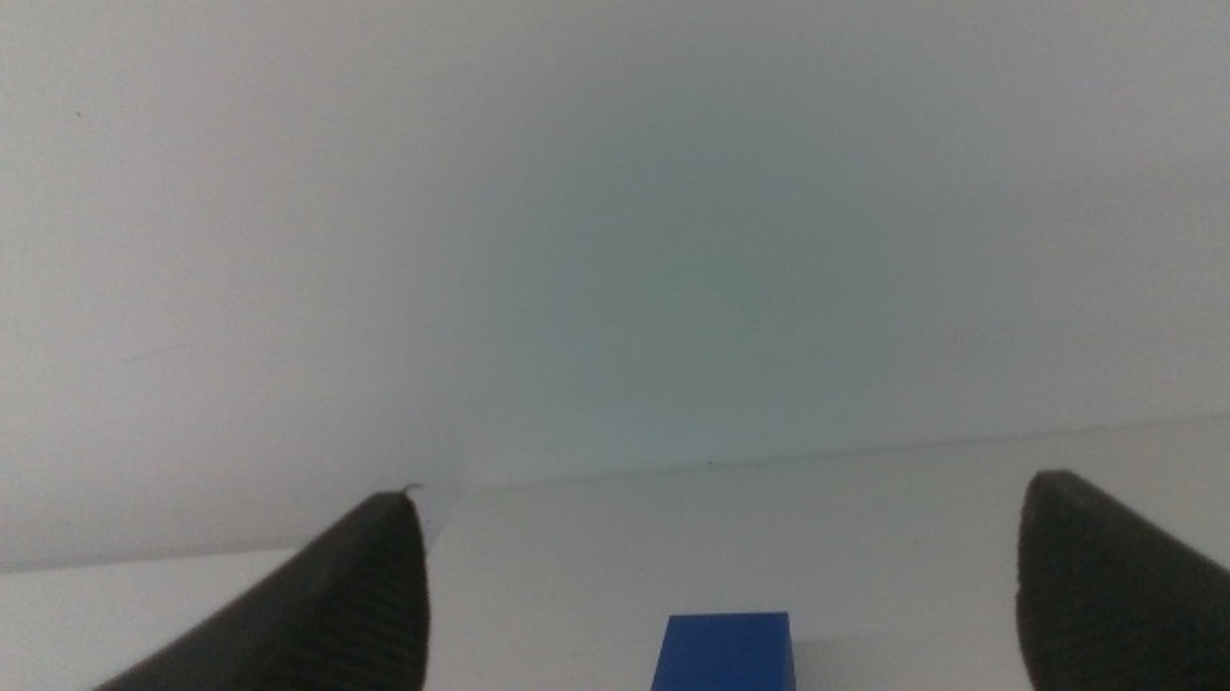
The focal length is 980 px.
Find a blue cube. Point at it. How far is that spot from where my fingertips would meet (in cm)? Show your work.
Where the fingertips would meet: at (722, 557), depth ≈ 11.9 cm
Blue cube: at (726, 651), depth ≈ 38.4 cm
Ahead = object depth − fingertip depth = 38.4 − 11.9 = 26.5 cm
Right of the fingertips ≈ 1.0 cm
Down from the fingertips ≈ 10.5 cm
Straight-line distance = √(ahead² + right² + down²) = √(26.5² + 1.0² + 10.5²) = 28.5 cm
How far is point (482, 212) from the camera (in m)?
0.609
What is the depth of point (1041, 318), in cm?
62.3
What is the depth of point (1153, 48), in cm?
57.0
